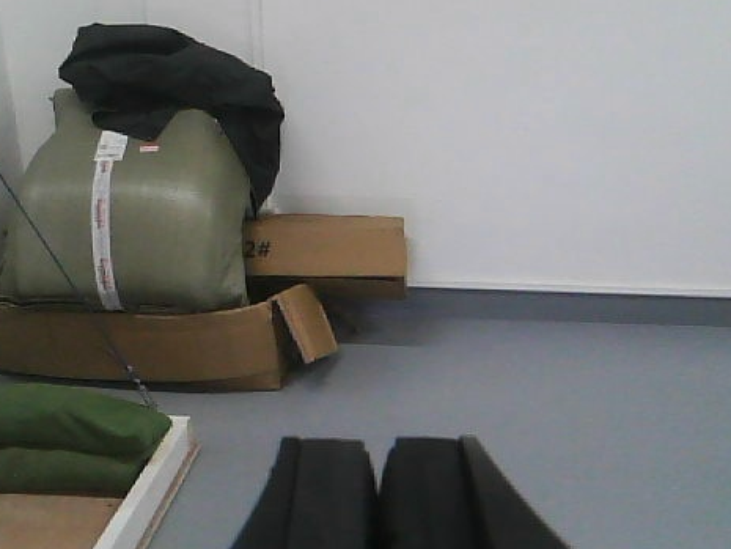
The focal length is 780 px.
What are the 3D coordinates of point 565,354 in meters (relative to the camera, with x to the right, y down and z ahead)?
(0.574, 0.231, 2.230)

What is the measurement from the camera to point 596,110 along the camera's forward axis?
2.244 metres

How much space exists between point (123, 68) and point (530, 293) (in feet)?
4.421

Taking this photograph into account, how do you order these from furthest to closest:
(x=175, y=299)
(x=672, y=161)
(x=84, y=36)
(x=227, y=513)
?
(x=672, y=161), (x=84, y=36), (x=175, y=299), (x=227, y=513)

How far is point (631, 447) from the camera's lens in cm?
177.4

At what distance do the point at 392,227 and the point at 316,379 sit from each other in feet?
1.567

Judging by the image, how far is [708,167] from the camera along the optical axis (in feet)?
7.429

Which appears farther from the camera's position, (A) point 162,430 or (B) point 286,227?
(B) point 286,227

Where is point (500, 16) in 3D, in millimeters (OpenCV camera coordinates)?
(377, -720, 2189)

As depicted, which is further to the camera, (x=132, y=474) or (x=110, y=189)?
(x=110, y=189)

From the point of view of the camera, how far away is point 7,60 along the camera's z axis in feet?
7.762

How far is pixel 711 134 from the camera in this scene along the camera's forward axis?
7.329 feet

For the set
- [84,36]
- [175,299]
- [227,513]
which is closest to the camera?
[227,513]

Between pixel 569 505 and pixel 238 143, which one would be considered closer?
pixel 569 505

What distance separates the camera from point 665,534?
4.873 ft

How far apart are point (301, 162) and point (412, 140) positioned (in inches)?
13.66

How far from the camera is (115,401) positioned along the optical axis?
1634mm

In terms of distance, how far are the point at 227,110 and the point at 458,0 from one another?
71.2 centimetres

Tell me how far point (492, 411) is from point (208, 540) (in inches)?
30.60

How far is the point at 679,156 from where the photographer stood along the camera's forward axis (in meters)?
2.262

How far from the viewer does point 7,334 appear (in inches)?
79.78

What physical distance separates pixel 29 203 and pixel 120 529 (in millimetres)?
920

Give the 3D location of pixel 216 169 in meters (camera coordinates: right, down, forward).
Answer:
(-0.386, -0.273, 2.032)
